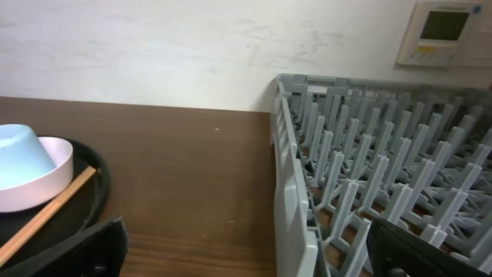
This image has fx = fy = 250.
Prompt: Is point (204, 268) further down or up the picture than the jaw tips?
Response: Down.

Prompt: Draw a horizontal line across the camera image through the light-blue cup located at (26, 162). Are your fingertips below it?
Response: Yes.

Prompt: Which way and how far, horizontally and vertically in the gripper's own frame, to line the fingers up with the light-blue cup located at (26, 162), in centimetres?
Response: 26.6 centimeters to the left; 8.2 centimeters down.

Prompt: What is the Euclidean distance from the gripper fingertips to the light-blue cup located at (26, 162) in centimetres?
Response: 33.6 centimeters.

